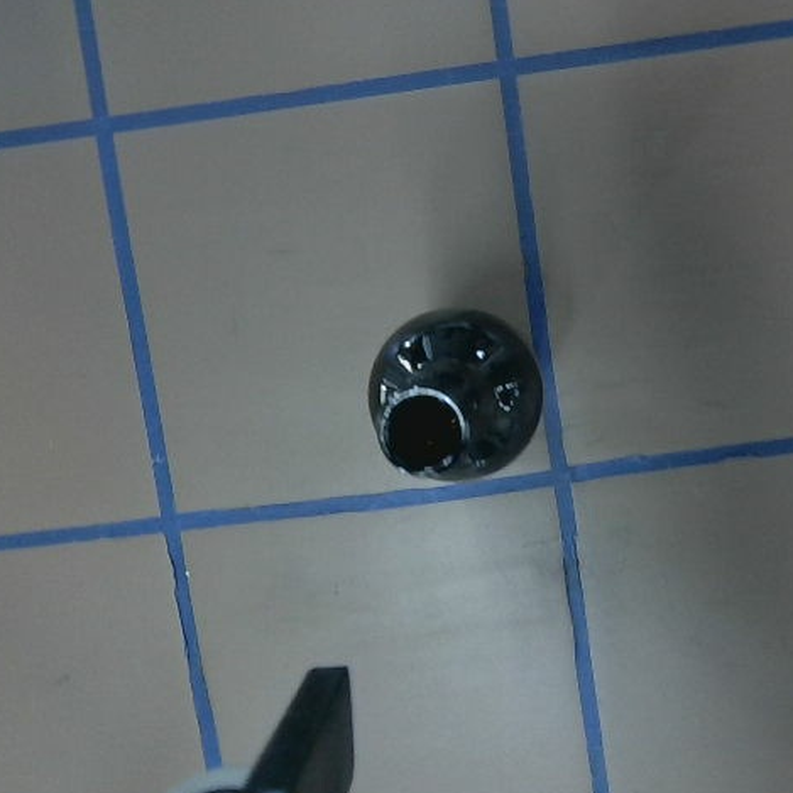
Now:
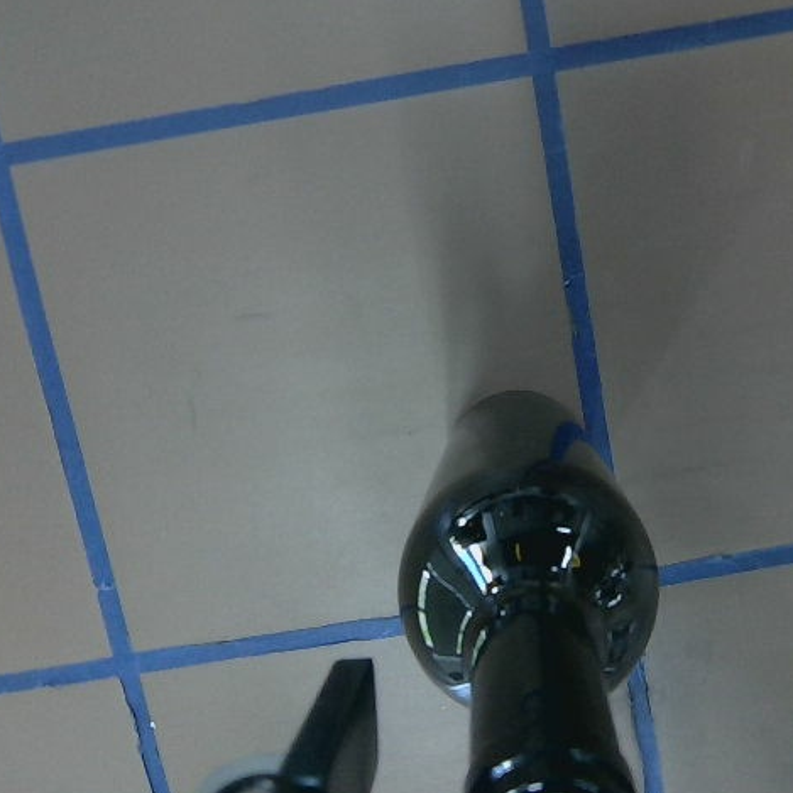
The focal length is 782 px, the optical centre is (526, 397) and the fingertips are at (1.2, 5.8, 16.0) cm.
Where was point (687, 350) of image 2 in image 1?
[613, 291]
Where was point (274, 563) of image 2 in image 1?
[290, 446]
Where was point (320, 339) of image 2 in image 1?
[333, 270]
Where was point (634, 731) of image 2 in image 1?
[567, 599]
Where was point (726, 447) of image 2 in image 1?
[642, 368]
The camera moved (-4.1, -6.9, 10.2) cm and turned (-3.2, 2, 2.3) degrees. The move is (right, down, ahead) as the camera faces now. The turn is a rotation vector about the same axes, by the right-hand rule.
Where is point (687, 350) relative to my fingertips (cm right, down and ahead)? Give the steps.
Match in image 1: (613, 291)
Lens distortion: small
With the camera's turn undone = (613, 291) rotated by (3.2, -2, -2.3) degrees = (581, 244)
Shift in x = 581 - 687 = -106 px
Pixels from centre = 581 - 526 = 55 px
Depth = (focal length * move right - pixels from centre * move ahead) / shift = (782 * (-4.1) - 55 * 10.2) / (-106) = (-3206.2 - 561) / (-106) = -3767.2 / (-106) = 35.5 cm
Right of the camera = (x - centre x) * depth / focal length = (687 - 526) * 35.5 / 782 = 7.3 cm
Down from the camera = (y - centre y) * depth / focal length = (350 - 397) * 35.5 / 782 = -2.1 cm
From the fingertips = (right, down, depth) - fingertips = (7.3, -2.1, 35.5) - (1.2, 5.8, 16.0) = (6.1, -7.9, 19.5) cm
Between the fingers? no
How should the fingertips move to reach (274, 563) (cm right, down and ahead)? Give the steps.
Match in image 1: (290, 446)
Lens distortion: small
With the camera's turn undone = (290, 446) rotated by (3.2, -2, -2.3) degrees = (262, 413)
Shift in y = 413 - 563 = -150 px
Pixels from centre = 413 - 397 = 16 px
Depth = (focal length * move down - pixels from centre * move ahead) / shift = (782 * (-6.9) - 16 * 10.2) / (-150) = (-5395.8 - 163.2) / (-150) = -5559 / (-150) = 37.1 cm
Right of the camera = (x - centre x) * depth / focal length = (274 - 526) * 37.1 / 782 = -12.0 cm
Down from the camera = (y - centre y) * depth / focal length = (563 - 397) * 37.1 / 782 = 7.9 cm
From the fingertips = (right, down, depth) - fingertips = (-12.0, 7.9, 37.1) - (1.2, 5.8, 16.0) = (-13.2, 2.1, 21.1) cm
Between the fingers? no
